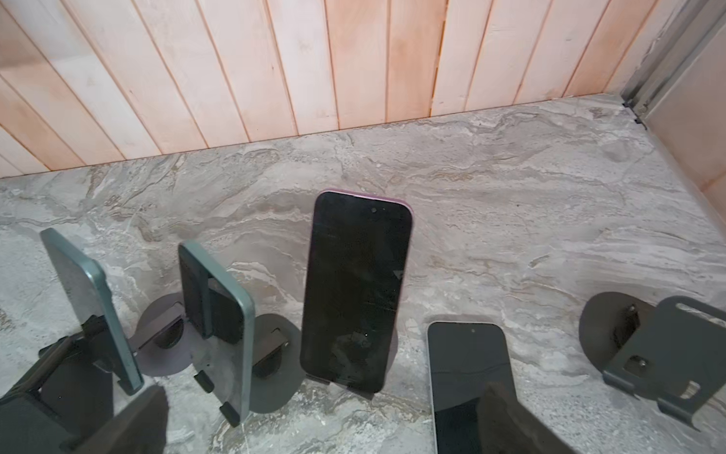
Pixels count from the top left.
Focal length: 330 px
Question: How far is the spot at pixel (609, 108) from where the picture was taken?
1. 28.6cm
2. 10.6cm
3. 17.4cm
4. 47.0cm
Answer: 4

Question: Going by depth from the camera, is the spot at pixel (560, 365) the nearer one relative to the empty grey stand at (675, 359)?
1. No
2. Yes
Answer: 1

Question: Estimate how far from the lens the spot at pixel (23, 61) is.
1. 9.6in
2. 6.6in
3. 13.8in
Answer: 3

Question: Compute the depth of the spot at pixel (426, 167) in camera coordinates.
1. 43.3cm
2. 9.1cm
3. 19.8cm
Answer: 1

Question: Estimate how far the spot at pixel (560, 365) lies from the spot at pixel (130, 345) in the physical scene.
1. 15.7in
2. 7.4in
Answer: 1

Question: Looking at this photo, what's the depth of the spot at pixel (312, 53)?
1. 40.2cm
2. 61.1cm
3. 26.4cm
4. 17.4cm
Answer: 1

